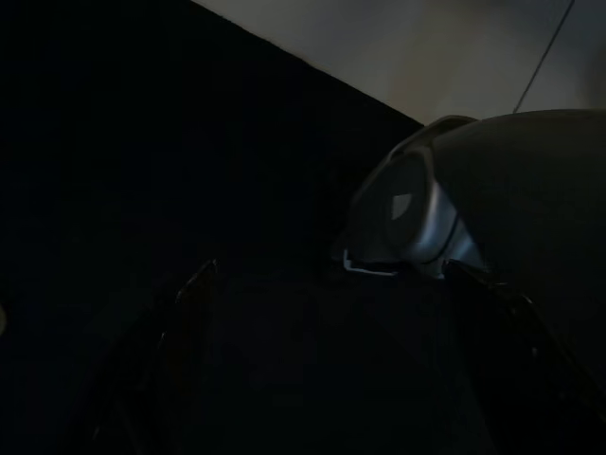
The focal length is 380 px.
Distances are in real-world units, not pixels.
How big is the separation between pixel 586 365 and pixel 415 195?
19.3 cm

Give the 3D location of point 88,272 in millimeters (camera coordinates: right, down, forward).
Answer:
(-295, 61, 516)

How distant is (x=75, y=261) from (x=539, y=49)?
30.24 inches

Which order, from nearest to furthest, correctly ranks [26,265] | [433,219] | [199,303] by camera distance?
[199,303] < [433,219] < [26,265]

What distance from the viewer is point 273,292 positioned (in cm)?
54.2

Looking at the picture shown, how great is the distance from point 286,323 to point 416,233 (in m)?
0.346

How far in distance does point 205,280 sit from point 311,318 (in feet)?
1.540

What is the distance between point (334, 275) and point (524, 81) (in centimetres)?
43.3

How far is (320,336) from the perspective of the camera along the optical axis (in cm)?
55.3

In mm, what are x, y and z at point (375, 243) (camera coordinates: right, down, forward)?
(60, 12, 316)

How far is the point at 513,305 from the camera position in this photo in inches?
2.97

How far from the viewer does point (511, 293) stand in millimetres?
78

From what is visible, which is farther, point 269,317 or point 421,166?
point 269,317

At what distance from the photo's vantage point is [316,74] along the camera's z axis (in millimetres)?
547

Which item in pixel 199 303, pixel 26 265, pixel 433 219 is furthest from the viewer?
pixel 26 265

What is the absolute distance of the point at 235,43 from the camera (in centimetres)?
53.4

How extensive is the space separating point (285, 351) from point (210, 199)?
0.242m

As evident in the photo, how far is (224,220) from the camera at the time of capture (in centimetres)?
53.3

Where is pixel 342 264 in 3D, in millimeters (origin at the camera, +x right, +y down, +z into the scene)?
(56, 53, 547)

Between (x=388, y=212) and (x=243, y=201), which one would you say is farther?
(x=243, y=201)

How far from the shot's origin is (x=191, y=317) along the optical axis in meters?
0.086

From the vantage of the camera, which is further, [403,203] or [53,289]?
[53,289]

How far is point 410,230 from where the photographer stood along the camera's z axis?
250 mm
